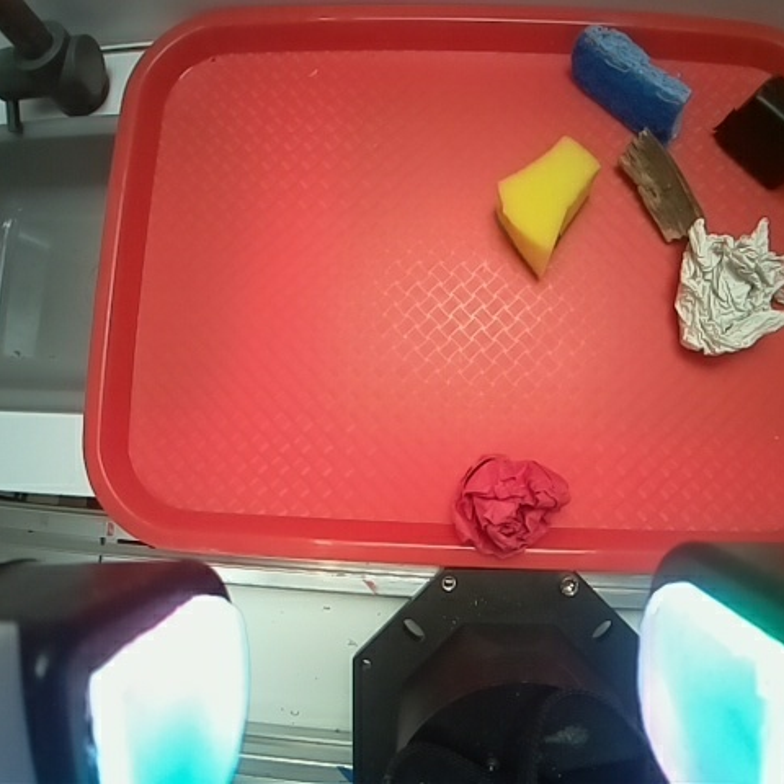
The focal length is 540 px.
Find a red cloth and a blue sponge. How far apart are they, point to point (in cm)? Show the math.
Red cloth: pixel (512, 505), depth ≈ 26.3 cm
Blue sponge: pixel (632, 84), depth ≈ 28.4 cm
Offset across the image ≈ 23.5 cm
Depth offset = 28.4 - 26.3 = 2.1 cm
Total distance = √(offset across the image² + depth offset²) = √(23.5² + 2.1²) = 23.6 cm
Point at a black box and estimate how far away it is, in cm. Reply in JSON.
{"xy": [776, 133], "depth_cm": 26.7}
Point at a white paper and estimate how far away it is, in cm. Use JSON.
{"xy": [732, 289], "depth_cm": 27.6}
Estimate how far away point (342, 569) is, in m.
0.29
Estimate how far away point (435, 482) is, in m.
0.29
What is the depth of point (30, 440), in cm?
30.2
